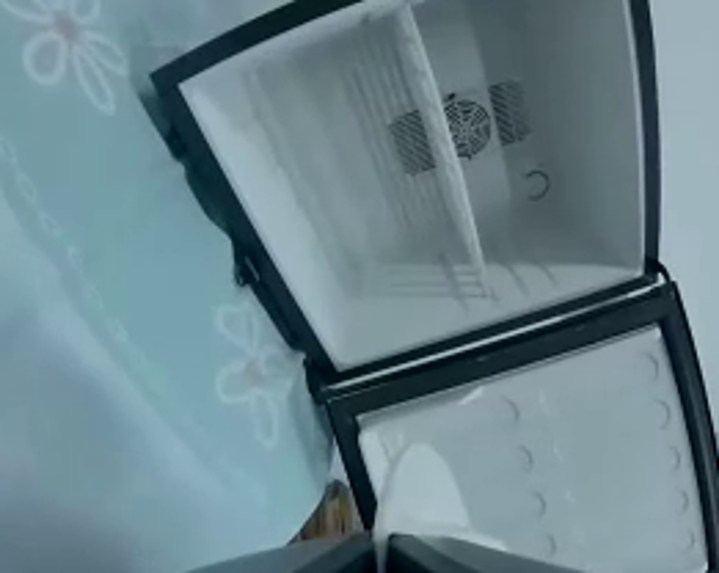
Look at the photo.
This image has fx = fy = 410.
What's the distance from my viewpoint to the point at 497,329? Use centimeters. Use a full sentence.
The point at 497,329 is at a depth of 46.7cm.

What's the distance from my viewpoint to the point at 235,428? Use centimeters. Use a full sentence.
The point at 235,428 is at a depth of 33.9cm.

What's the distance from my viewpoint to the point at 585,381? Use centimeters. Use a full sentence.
The point at 585,381 is at a depth of 41.9cm.

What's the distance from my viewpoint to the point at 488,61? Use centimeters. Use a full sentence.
The point at 488,61 is at a depth of 50.6cm.

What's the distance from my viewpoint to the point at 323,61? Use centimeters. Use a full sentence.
The point at 323,61 is at a depth of 50.7cm.

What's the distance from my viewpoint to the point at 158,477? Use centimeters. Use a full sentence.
The point at 158,477 is at a depth of 23.7cm.

